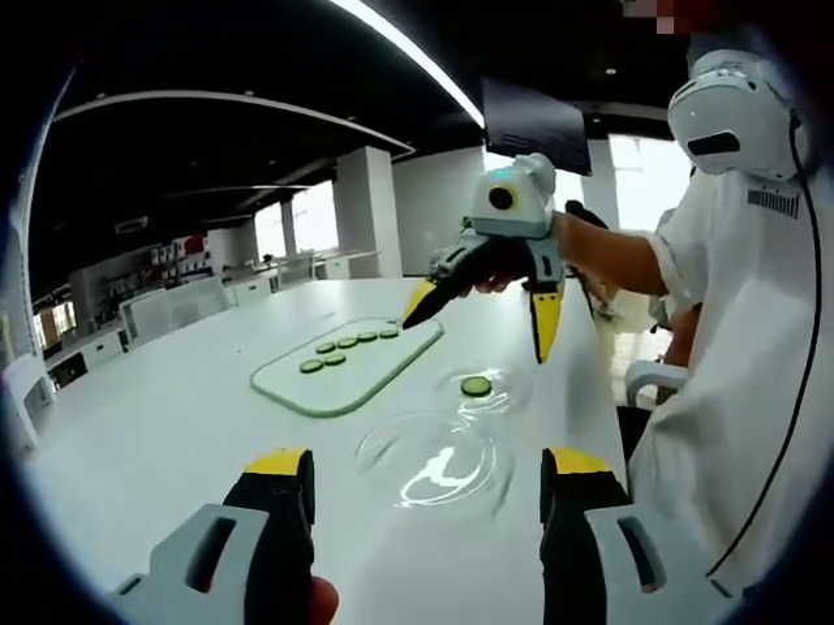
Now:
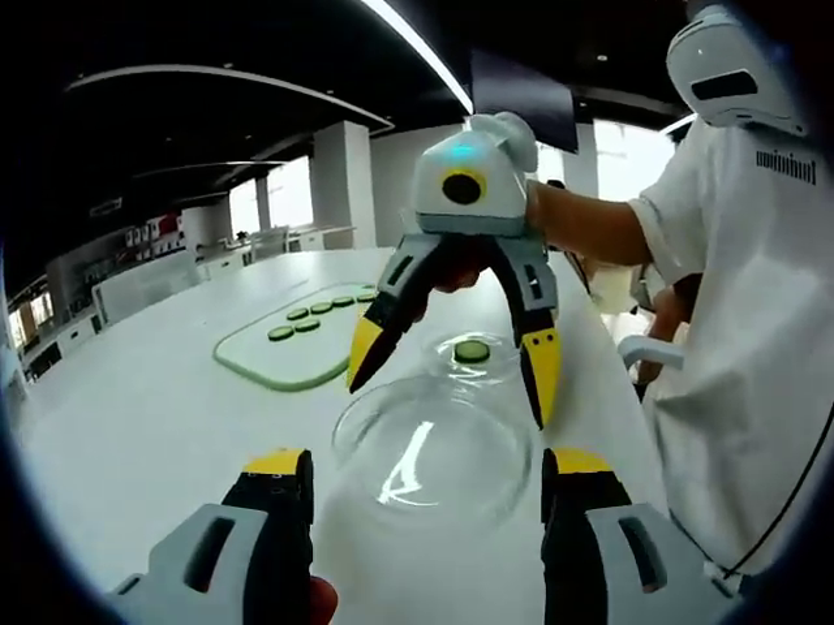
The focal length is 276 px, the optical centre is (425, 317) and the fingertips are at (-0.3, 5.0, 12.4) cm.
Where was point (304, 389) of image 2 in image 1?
[332, 417]
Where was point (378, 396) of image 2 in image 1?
[394, 425]
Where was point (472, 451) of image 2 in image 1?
[474, 474]
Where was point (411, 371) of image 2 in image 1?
[422, 405]
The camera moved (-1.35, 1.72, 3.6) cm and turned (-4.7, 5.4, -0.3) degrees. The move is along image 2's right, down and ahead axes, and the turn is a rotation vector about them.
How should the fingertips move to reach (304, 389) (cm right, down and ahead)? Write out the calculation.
Same point in image 1: (332, 417)
Lens distortion: small
Without the rotation = (332, 417) rotated by (4.7, -5.4, 0.3) degrees = (304, 395)
Shift in y = 395 - 389 = 6 px, too small to triangulate
Depth ~ 20.7 cm
Right of the camera ~ -10.1 cm
Down from the camera ~ 6.0 cm
Offset = (right, down, depth) - fingertips = (-10.1, 6.0, 20.7) - (-0.3, 5.0, 12.4) = (-9.8, 1.0, 8.3) cm
Between the fingers? no
